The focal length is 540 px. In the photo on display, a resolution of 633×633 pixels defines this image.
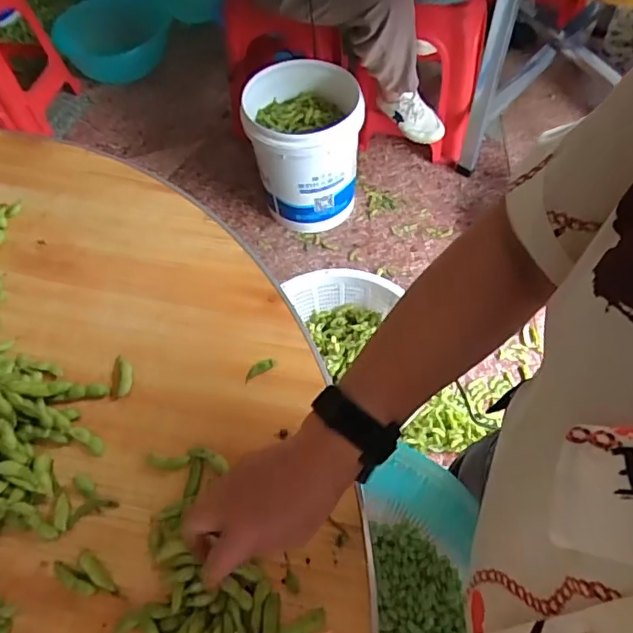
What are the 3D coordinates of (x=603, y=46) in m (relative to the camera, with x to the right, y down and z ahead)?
(1.083, -1.023, 1.982)

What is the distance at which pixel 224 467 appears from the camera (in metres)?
0.479

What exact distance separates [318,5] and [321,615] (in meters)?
1.231

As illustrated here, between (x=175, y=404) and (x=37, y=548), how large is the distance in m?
0.157

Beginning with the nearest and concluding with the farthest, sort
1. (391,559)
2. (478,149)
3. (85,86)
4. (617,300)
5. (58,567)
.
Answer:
(617,300)
(58,567)
(391,559)
(478,149)
(85,86)

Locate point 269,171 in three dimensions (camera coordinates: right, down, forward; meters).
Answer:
(-0.124, -0.380, 1.413)

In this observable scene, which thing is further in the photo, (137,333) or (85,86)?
(85,86)

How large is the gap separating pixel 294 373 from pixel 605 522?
1.206 ft

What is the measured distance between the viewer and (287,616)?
0.420 m

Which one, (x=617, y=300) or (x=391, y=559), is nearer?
(x=617, y=300)

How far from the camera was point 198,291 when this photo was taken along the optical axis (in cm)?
58.9

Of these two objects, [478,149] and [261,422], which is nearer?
[261,422]

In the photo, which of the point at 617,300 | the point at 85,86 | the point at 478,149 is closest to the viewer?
the point at 617,300

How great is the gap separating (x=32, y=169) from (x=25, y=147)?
0.043 metres

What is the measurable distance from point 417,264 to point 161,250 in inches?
39.04

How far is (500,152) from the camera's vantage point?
1734 mm

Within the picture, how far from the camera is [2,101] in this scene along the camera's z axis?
1.716 m

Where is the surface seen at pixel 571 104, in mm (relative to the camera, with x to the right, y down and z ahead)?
(901, -749, 1857)

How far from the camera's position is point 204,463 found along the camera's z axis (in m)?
0.483

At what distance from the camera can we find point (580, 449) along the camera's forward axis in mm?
182

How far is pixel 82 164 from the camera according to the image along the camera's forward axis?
69.9cm

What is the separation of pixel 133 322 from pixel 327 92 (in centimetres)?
114.4

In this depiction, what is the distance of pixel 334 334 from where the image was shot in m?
1.260
